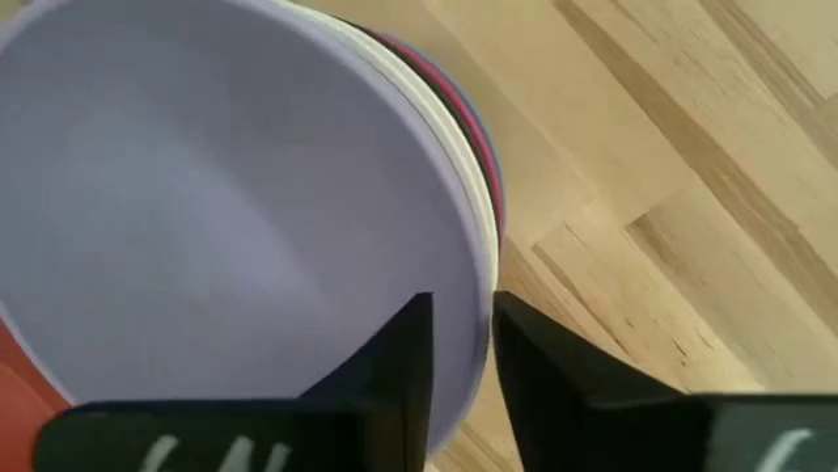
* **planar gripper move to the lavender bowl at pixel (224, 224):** left: 0.079 m, then up: 0.010 m
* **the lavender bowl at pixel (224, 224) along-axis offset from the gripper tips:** 0.038 m
